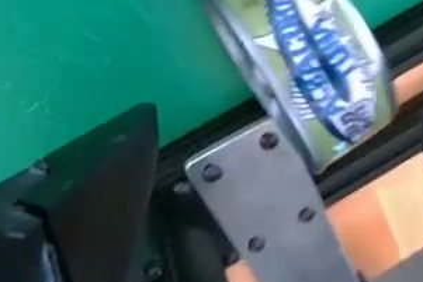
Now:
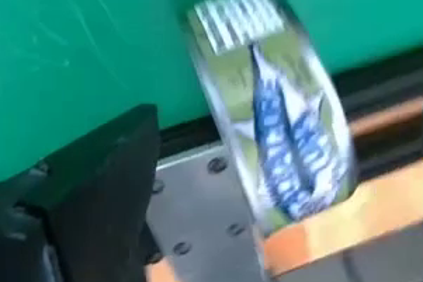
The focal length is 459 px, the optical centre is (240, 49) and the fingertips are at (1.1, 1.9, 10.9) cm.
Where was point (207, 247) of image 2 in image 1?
[281, 240]
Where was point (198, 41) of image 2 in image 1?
out of view
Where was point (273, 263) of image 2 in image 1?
[359, 256]
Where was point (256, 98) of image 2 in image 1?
[271, 13]
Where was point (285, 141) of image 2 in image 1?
[308, 47]
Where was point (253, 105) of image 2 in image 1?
[269, 19]
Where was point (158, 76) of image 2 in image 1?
[196, 63]
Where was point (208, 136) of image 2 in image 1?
[257, 115]
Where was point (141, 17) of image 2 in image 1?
[166, 4]
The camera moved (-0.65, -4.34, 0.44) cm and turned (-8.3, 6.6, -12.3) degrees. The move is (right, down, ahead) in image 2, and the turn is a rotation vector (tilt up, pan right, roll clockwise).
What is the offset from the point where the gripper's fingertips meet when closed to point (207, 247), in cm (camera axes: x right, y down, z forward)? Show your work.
Same point in image 1: (281, 240)
Lens distortion: small
Corrected for the turn = (281, 240) rotated by (8.3, -6.6, 12.3) degrees = (195, 165)
Disparity in y = 165 - 247 = -82 px
Pixels from centre = 165 - 49 = 116 px
Depth = (focal length × move down - pixels from centre × move ahead) / disparity = (459 × (-4.34) - 116 × 0.44) / (-82) = (-1992.06 - 51.04) / (-82) = -2043.1 / (-82) = 24.9 cm
Right of the camera ≈ -1.8 cm
Down from the camera ≈ 10.9 cm
From the fingertips = (right, down, depth) - fingertips = (-1.8, 10.9, 24.9) - (1.1, 1.9, 10.9) = (-2.9, 9.0, 14.0) cm
Is that point where the fingertips would close? no
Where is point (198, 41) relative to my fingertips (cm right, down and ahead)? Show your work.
Same point in image 1: out of view, so can't triangulate
Depth by eye ≈ 14.0 cm
Right of the camera = (x - centre x) × depth / focal length = (198 - 240) × 14.0 / 459 = -1.3 cm
Down from the camera = (y - centre y) × depth / focal length = (41 - 49) × 14.0 / 459 = -0.2 cm
From the fingertips = (right, down, depth) - fingertips = (-1.3, -0.2, 14.0) - (1.1, 1.9, 10.9) = (-2.4, -2.1, 3.1) cm
Is that point where the fingertips would close? no
